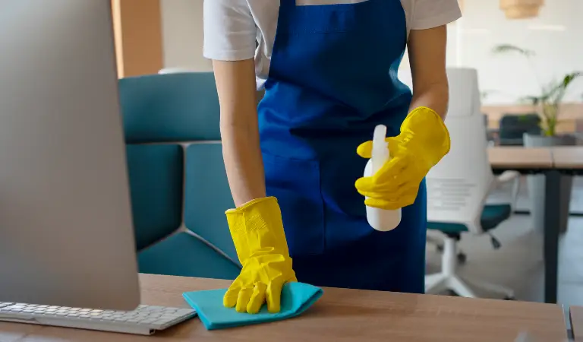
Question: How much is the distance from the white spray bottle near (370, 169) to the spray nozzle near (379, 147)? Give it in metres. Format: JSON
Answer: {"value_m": 0.07}

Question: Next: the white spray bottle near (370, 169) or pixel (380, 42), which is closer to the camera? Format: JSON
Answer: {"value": "white spray bottle near (370, 169)"}

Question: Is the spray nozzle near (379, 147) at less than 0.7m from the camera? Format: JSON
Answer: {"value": false}

